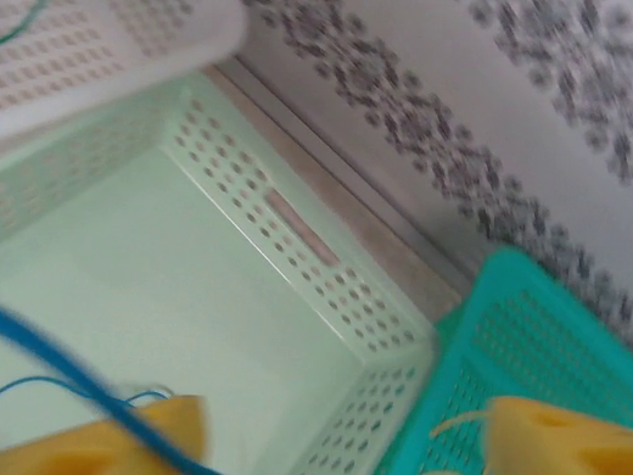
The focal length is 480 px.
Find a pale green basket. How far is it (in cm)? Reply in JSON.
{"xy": [151, 233], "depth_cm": 33.2}
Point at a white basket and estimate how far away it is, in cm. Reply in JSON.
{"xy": [138, 15], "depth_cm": 34.4}
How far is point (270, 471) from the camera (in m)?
0.319
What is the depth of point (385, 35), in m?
0.357
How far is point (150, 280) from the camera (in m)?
0.322
